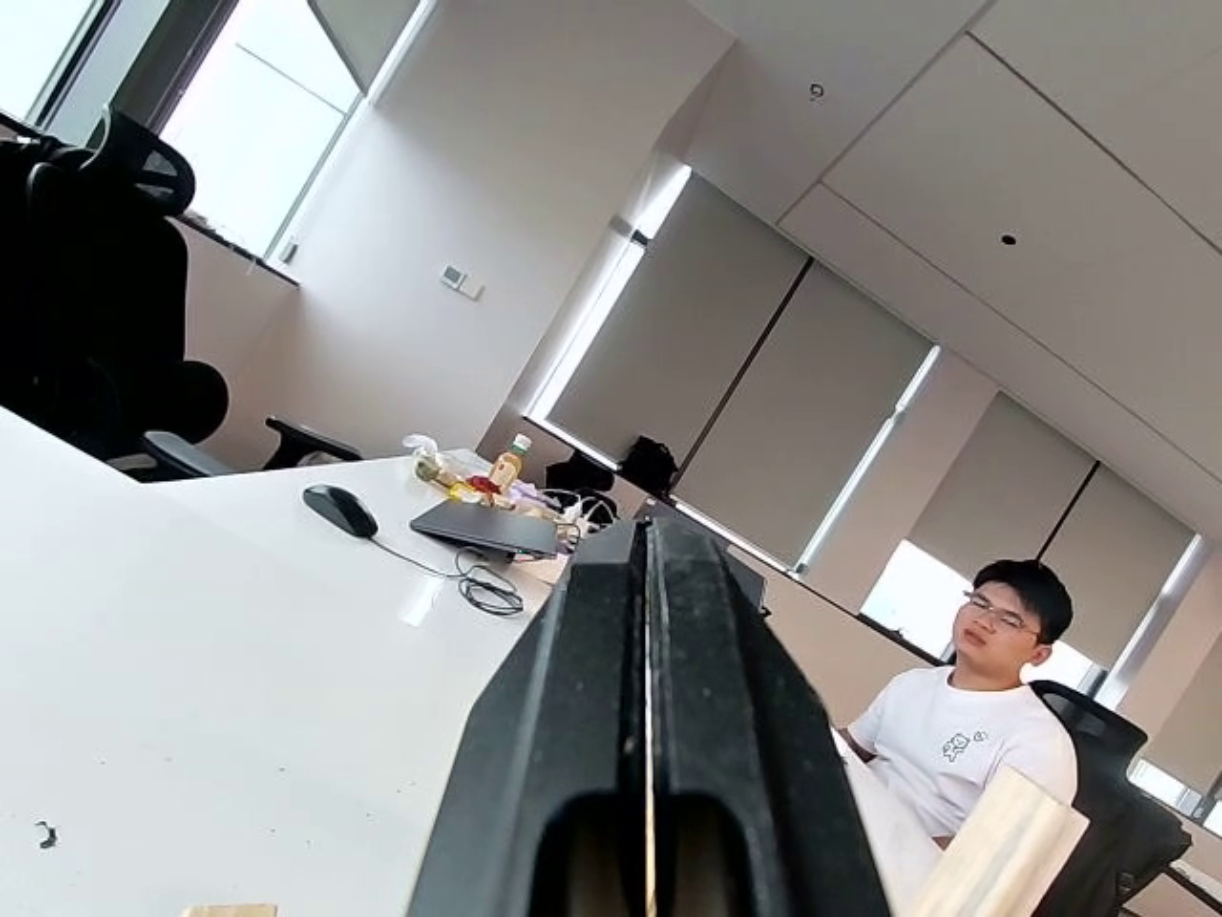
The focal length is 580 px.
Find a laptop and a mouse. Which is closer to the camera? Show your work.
Laptop: at (503, 535), depth ~ 98.5 cm
Mouse: at (337, 505), depth ~ 74.7 cm
Comparison: 74.7 < 98.5
Closer to the camera: mouse
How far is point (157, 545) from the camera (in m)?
0.47
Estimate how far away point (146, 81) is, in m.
1.39
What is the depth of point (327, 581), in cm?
58.2
